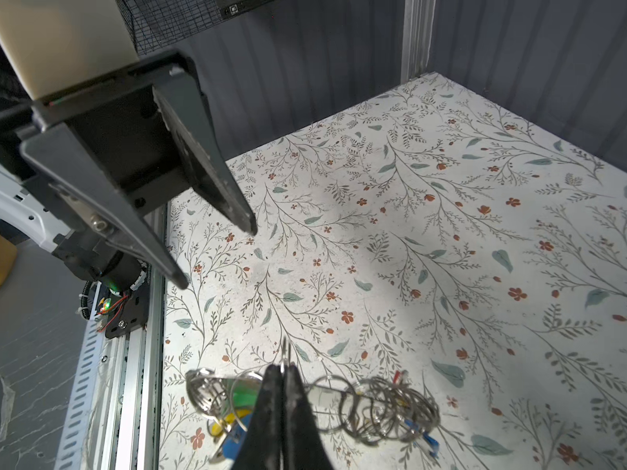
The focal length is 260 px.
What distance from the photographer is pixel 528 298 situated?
0.34 metres

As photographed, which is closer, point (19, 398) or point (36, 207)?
point (36, 207)

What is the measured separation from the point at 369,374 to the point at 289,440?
28.5 cm

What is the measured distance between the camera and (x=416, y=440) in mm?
281

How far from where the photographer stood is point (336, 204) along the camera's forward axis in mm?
486

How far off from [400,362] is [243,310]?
221mm

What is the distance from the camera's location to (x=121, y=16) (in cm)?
11.5

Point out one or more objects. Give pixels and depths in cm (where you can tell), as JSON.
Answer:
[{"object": "keyring", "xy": [390, 401]}, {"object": "table cover", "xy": [450, 228], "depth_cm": 41.7}]

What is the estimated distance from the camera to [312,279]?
1.333 ft

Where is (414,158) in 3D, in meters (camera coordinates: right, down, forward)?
(0.185, -0.135, 0.516)

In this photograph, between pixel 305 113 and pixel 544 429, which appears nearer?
pixel 544 429

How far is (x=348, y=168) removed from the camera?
0.54 m

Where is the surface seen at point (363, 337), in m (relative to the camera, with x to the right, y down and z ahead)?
(0.060, 0.120, 0.345)

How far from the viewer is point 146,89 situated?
121 millimetres

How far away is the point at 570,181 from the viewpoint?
16.83 inches

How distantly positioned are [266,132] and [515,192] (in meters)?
0.54

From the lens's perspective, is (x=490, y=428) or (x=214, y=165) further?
(x=490, y=428)

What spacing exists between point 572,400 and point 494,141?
0.38 metres
